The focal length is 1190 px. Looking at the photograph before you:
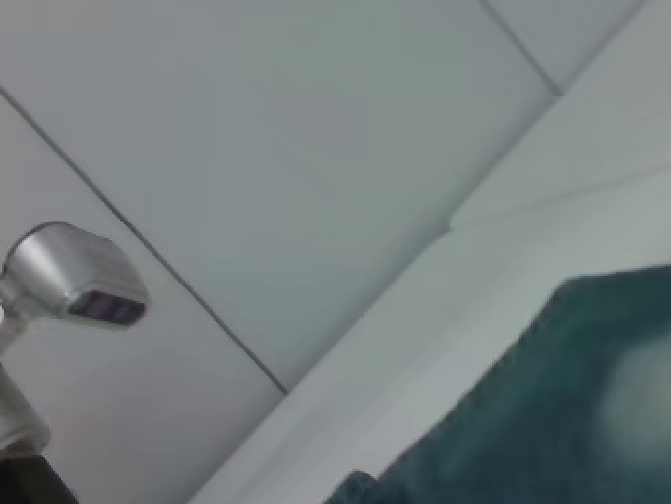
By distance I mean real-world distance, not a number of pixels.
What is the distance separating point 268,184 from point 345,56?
13.6 cm

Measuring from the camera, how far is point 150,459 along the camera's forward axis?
0.959 metres

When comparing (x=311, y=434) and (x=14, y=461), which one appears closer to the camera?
(x=14, y=461)

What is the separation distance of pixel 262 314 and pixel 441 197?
200 mm

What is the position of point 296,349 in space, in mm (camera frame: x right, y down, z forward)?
(-33, 82, 1013)

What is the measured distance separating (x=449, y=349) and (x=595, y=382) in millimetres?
206

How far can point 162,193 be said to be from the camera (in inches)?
38.44

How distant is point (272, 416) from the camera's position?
981 millimetres

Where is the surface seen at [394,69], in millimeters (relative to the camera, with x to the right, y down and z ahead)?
(53, -164, 1063)

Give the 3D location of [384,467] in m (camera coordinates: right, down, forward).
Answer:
(0.029, 0.128, 0.716)

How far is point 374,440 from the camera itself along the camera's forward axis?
2.505 ft

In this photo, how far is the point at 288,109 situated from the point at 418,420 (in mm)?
374

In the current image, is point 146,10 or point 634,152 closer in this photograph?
point 634,152

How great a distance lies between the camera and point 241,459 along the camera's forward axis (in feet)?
3.092

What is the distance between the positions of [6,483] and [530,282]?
37.0 cm

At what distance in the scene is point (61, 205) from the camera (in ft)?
3.101

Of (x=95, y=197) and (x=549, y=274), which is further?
(x=95, y=197)

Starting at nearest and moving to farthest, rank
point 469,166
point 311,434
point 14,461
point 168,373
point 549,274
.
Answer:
point 14,461 < point 549,274 < point 311,434 < point 168,373 < point 469,166

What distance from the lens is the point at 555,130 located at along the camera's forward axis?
1.045 metres

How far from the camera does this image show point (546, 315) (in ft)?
2.314

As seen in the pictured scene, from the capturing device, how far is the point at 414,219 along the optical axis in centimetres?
106.3

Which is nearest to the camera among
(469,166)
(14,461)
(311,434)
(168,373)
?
(14,461)

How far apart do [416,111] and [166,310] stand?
0.948 ft
